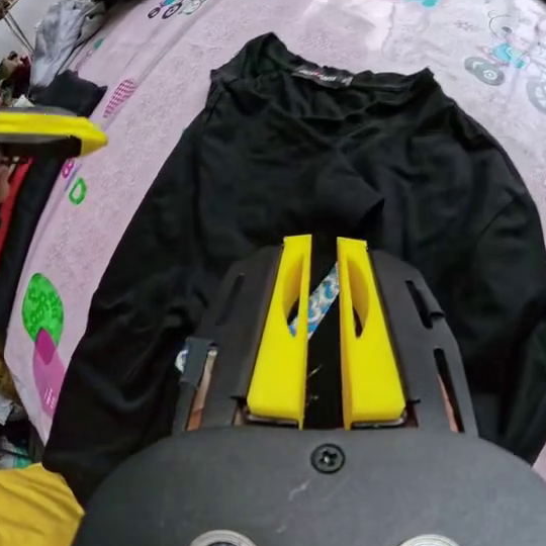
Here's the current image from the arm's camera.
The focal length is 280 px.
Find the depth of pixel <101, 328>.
Approximately 309 mm
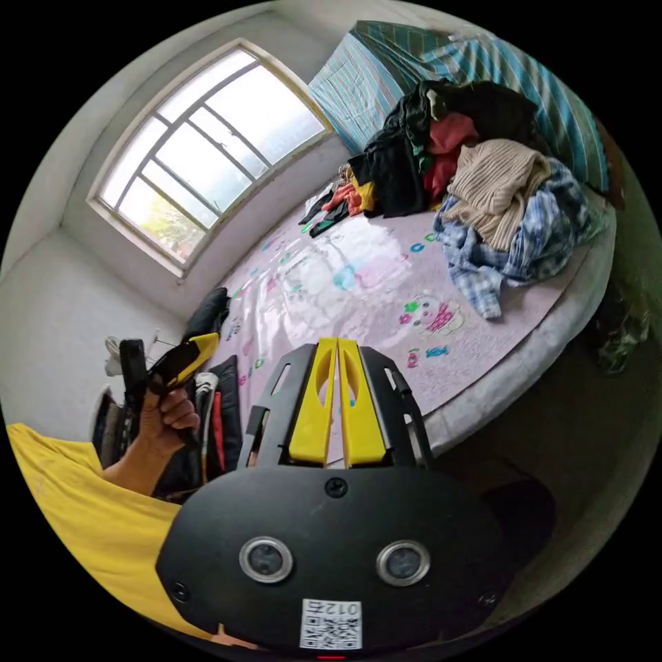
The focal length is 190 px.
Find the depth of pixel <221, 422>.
Approximately 550 mm
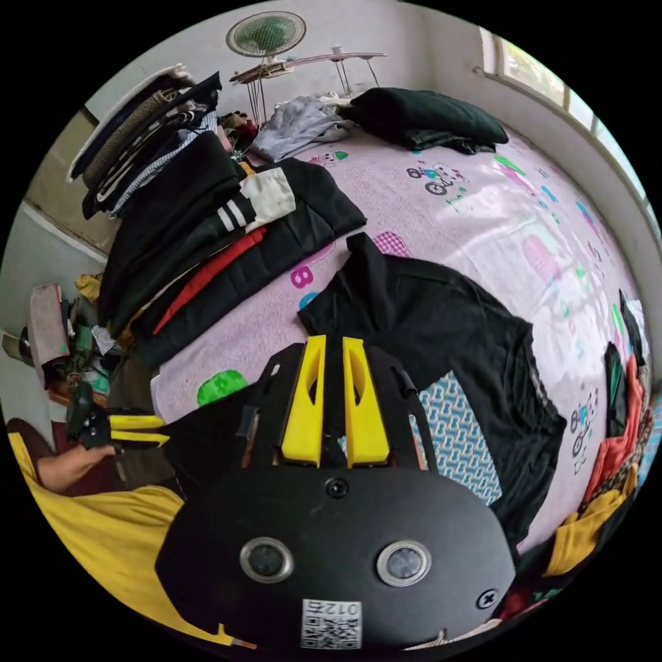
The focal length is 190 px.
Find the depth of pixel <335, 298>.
Approximately 295 mm
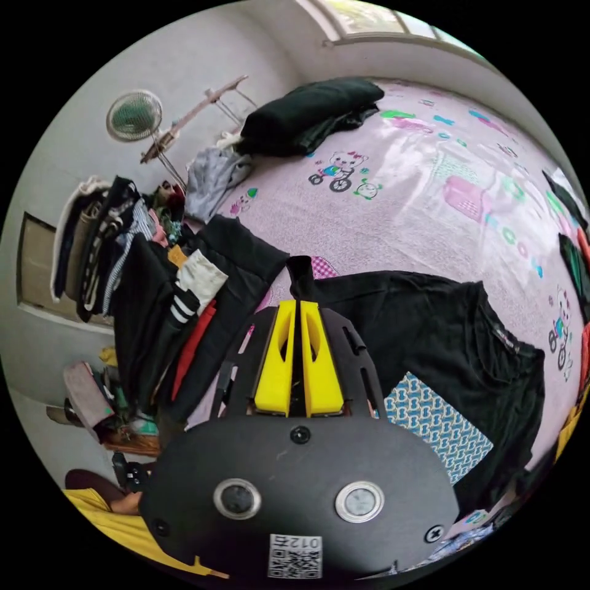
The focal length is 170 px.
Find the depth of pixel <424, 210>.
Approximately 256 mm
